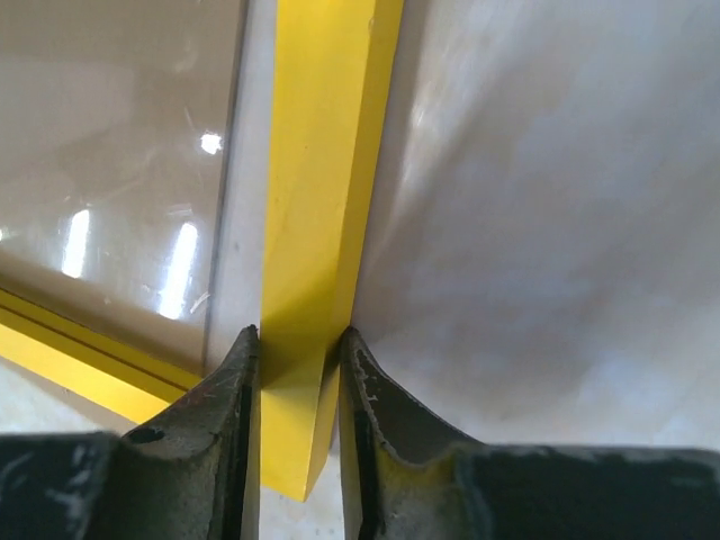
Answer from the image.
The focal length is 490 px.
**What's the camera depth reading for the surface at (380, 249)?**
around 0.134 meters

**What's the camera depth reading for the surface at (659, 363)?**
around 0.120 meters

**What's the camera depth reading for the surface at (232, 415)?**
around 0.082 meters

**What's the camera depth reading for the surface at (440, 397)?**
around 0.149 meters

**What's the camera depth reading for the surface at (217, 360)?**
around 0.177 meters

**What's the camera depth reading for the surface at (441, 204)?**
around 0.122 meters

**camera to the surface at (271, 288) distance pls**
around 0.126 meters

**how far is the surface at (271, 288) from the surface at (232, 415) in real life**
around 0.048 meters

